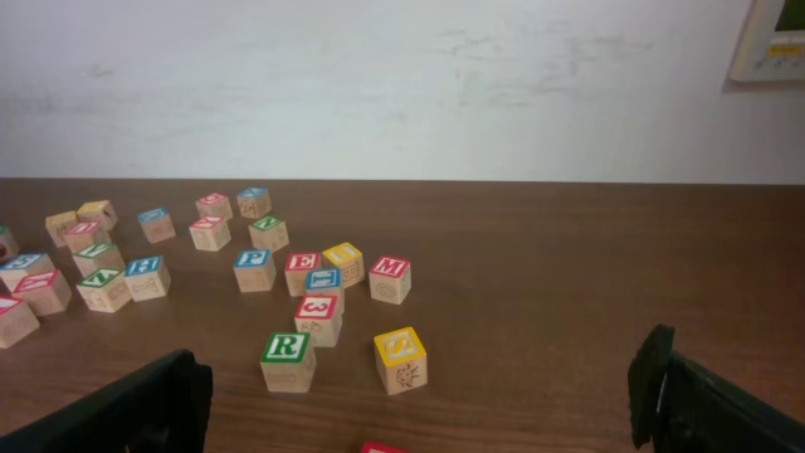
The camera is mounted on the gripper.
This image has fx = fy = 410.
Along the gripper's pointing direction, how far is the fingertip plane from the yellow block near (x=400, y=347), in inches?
Approximately 6.2 in.

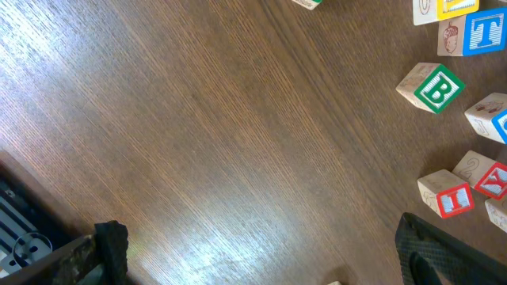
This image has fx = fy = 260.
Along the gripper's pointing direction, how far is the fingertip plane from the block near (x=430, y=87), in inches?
Approximately 5.5 in.

